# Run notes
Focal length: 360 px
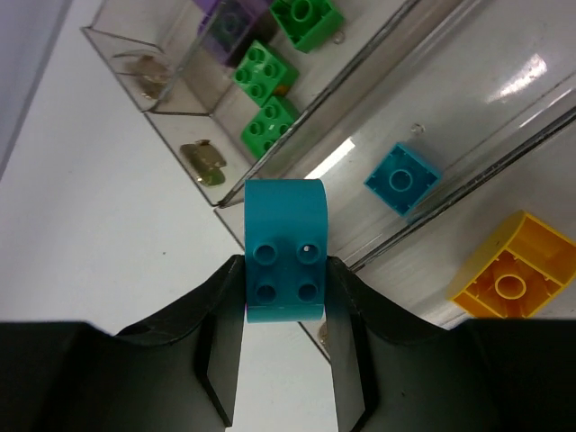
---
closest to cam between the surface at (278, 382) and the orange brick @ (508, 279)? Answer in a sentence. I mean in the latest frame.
Of the surface at (278, 382) and the orange brick @ (508, 279), the shallower in depth is the orange brick @ (508, 279).
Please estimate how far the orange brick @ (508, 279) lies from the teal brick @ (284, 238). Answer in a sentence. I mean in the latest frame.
A string stretched from the orange brick @ (508, 279) to the teal brick @ (284, 238) would measure 0.123 m.
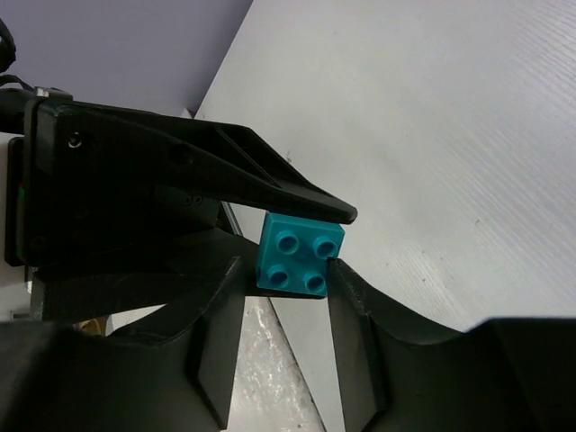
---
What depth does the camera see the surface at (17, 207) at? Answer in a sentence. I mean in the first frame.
The depth of the surface at (17, 207) is 0.453 m.
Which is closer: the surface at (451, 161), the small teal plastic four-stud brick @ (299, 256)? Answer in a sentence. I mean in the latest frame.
Between the surface at (451, 161) and the small teal plastic four-stud brick @ (299, 256), the one closer to the camera is the small teal plastic four-stud brick @ (299, 256).
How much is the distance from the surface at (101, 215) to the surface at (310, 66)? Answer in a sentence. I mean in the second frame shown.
Going straight from the surface at (101, 215) to the surface at (310, 66) covers 0.381 m.
